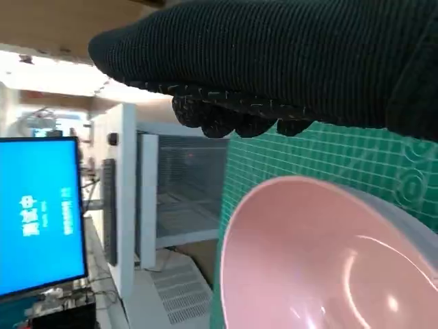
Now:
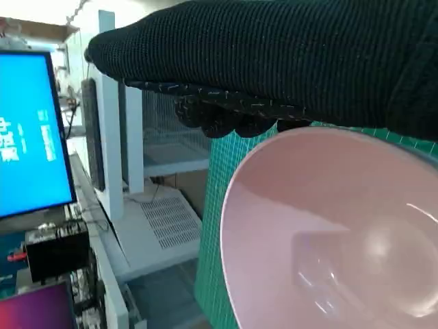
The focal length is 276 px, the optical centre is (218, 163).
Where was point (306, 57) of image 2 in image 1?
on the gripper
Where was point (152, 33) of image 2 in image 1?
on the gripper
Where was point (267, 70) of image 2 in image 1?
on the gripper
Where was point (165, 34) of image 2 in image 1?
on the gripper
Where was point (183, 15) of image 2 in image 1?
on the gripper
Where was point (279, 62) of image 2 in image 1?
on the gripper
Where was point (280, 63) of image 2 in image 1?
on the gripper
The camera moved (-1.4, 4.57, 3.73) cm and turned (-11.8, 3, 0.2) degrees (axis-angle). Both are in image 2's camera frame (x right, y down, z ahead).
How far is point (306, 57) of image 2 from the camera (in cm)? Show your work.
In image 1: it moves with the camera, so can't triangulate
Depth by eye ~ 5.8 cm
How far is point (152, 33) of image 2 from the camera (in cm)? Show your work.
In image 1: it moves with the camera, so can't triangulate
Depth by eye ~ 7.3 cm
